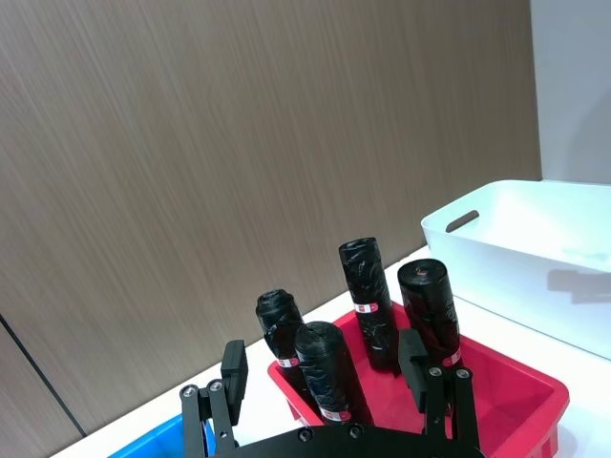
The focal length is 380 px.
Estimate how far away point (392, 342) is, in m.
0.447
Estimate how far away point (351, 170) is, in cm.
63.2
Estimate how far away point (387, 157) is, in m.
0.659
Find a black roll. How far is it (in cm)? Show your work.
Position in the image: (326, 362)
Edge pixels: (307, 385), (354, 368)
Span in the image = √((354 - 307)² + (385 - 368)²) = 50 px
Actual span ≈ 4.1 cm
Distance = focal length · actual span / span in the image = 380 · 4.1 / 50 = 31.2 cm
